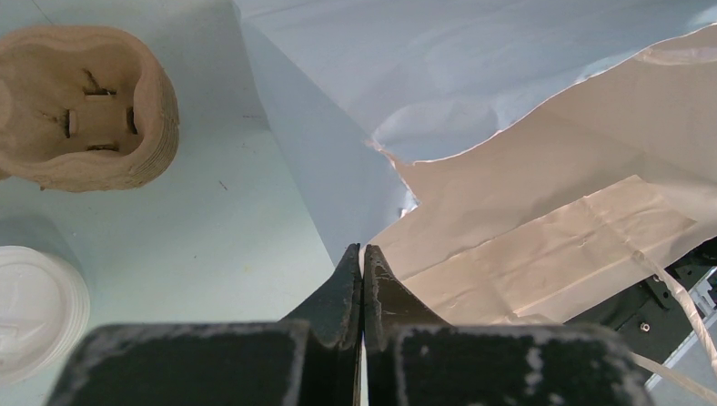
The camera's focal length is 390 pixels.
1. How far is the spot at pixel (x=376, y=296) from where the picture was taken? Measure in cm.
9.3 centimeters
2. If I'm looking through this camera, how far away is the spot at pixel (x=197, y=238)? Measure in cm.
33.2 centimeters
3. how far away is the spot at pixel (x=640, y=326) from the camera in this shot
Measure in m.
0.384 meters
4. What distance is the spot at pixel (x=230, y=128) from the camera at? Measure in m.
0.351 meters
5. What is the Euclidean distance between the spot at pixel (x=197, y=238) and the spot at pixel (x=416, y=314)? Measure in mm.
291 millimeters
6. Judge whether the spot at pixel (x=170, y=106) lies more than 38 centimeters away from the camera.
no
